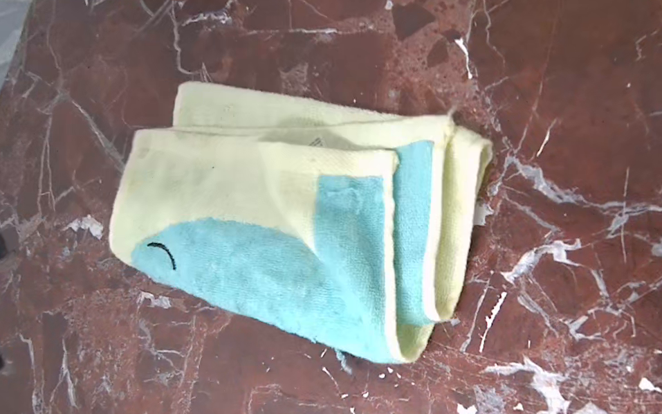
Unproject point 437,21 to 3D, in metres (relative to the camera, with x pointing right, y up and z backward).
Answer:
(0.068, 0.106, -0.299)

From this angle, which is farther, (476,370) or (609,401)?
(476,370)

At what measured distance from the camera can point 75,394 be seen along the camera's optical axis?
41.3 cm

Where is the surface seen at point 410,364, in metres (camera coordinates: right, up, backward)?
(0.045, -0.083, -0.253)

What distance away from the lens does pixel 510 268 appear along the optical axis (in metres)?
0.233

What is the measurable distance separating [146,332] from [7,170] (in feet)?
0.884

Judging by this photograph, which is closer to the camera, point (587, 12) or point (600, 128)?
point (600, 128)

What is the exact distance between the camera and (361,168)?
0.283 metres

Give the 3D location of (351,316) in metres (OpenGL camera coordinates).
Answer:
(0.012, -0.057, -0.259)

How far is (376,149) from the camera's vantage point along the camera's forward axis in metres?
0.283

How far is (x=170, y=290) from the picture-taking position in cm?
38.1

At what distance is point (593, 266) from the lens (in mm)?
207

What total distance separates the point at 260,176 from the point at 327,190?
6.0 centimetres

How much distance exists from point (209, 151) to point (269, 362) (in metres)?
0.146

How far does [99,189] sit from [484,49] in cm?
34.2

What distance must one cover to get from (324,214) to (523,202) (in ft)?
0.374

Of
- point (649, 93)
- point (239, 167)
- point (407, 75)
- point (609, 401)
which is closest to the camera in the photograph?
point (609, 401)

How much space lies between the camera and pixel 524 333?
219mm

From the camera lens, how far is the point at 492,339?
0.228 metres

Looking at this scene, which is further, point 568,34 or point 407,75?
point 407,75

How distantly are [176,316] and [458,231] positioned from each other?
0.738 ft

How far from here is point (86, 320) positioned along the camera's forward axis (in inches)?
16.86

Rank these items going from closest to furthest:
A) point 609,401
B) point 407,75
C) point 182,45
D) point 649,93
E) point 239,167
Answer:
point 609,401 → point 649,93 → point 407,75 → point 239,167 → point 182,45
